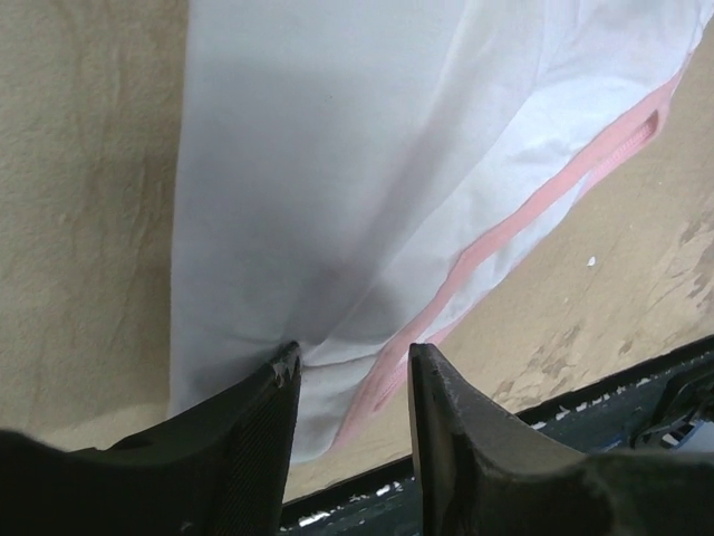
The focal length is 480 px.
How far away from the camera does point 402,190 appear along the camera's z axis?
138 millimetres

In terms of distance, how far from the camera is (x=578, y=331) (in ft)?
0.80

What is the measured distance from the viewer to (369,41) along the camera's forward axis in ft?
0.37

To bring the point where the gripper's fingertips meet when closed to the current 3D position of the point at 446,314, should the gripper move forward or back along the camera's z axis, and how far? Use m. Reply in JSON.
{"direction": "forward", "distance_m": 0.028}

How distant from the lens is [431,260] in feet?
0.52

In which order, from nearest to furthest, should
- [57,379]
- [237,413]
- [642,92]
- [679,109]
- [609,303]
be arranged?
[237,413] → [57,379] → [642,92] → [679,109] → [609,303]

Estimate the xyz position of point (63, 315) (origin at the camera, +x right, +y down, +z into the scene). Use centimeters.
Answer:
(-6.8, 1.1, 11.5)

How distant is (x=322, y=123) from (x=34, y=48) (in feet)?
0.19

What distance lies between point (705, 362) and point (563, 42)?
356 mm

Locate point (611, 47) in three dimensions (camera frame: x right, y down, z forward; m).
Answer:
(0.079, -0.068, 0.142)

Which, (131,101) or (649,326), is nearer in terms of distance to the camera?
(131,101)

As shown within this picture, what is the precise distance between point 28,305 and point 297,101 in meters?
0.07

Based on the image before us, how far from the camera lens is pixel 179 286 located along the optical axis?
4.86 inches

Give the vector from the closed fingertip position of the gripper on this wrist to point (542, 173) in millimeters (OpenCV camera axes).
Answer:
(61, -58, 11)

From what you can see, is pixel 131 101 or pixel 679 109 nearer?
pixel 131 101

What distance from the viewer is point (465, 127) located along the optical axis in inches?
5.30

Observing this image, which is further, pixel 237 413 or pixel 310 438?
pixel 310 438

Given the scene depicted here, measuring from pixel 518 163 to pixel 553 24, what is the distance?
0.134 feet

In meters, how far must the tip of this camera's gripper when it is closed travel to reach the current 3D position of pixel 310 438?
0.05

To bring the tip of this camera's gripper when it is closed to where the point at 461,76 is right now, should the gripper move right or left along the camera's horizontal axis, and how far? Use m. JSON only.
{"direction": "right", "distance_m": 0.025}

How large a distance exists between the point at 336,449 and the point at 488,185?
0.392 feet

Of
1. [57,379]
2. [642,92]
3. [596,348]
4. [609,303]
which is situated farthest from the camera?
[596,348]

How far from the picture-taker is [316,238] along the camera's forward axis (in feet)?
0.44

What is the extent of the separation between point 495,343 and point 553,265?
4.3 cm

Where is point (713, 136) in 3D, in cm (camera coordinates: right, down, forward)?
(16.2, -6.0, 20.5)

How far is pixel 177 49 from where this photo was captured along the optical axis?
0.10m

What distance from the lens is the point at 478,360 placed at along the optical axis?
211 mm
